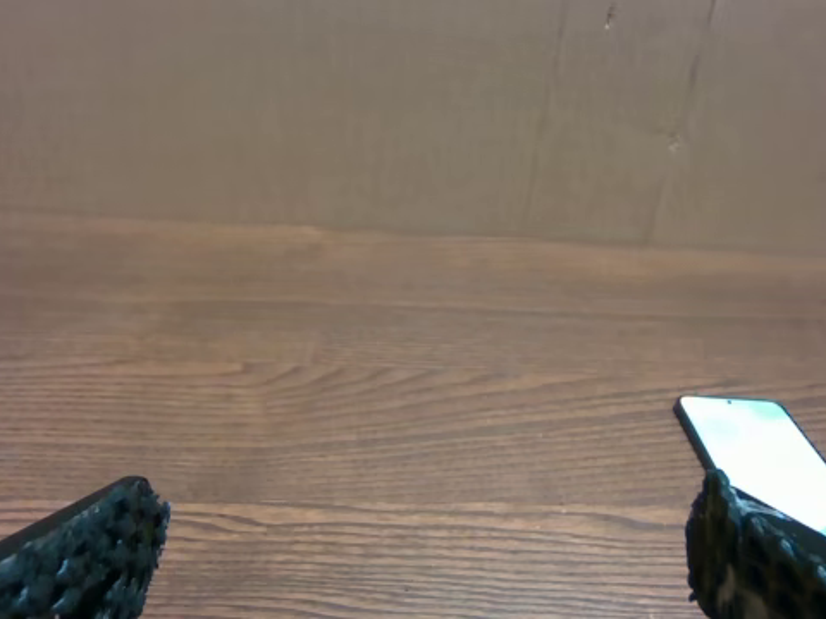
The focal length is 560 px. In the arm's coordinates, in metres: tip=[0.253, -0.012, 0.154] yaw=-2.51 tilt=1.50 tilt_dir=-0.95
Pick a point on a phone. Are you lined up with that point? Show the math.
Phone: at (747, 437)
Where the gripper would land if lowered straight down: below the picture
Offset right in the picture ≈ 0.218 m
Offset up in the picture ≈ 0.203 m
Picture right, in the arm's axes = (cos(yaw), sin(yaw)) = (cos(-2.51), sin(-2.51)) = (-0.807, -0.590)
Picture up, in the arm's axes = (-sin(yaw), cos(yaw)) = (0.590, -0.807)
Move = offset right × picture right + offset up × picture up = 0.218 × (-0.807, -0.590) + 0.203 × (0.590, -0.807) = (-0.056, -0.292) m
Goal = tip + move = (0.253, -0.012) + (-0.056, -0.292) = (0.197, -0.304) m
Length of the move = √((-0.056)² + (-0.292)²) = 0.297 m
Lined up (within 0.02 m)? 0.297 ≥ 0.02, so no
